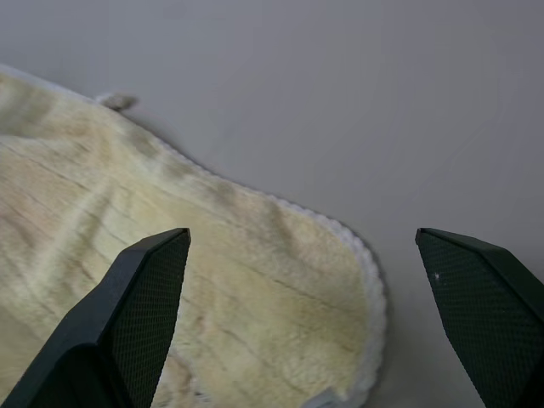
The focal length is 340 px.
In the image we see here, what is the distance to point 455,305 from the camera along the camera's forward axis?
0.271ft

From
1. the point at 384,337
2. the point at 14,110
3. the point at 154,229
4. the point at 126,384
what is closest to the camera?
the point at 126,384

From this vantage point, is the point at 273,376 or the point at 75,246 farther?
the point at 75,246

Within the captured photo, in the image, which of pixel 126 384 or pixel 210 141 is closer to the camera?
pixel 126 384

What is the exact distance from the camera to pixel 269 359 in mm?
143

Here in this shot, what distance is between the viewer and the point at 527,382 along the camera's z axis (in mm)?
60

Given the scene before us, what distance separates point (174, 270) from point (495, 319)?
2.93 inches

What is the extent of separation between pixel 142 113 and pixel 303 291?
0.156 metres

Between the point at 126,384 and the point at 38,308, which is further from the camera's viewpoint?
the point at 38,308

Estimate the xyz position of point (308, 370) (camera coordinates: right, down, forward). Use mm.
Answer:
(16, 69, 138)

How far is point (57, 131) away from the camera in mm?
230

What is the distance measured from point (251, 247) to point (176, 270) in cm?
7.7

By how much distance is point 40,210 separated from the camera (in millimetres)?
200

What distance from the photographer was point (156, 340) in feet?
0.244

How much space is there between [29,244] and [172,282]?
0.501 ft

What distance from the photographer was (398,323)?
138mm

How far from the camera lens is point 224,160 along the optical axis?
192 mm

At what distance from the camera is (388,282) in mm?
147

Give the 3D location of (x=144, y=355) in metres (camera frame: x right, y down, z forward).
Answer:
(-0.025, 0.031, 0.068)

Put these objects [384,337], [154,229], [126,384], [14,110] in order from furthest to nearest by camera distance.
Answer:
[14,110] > [154,229] > [384,337] > [126,384]

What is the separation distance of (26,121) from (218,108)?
148mm

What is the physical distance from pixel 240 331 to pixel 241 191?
71 millimetres

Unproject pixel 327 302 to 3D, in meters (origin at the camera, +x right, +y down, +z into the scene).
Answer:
(0.025, 0.043, 0.148)
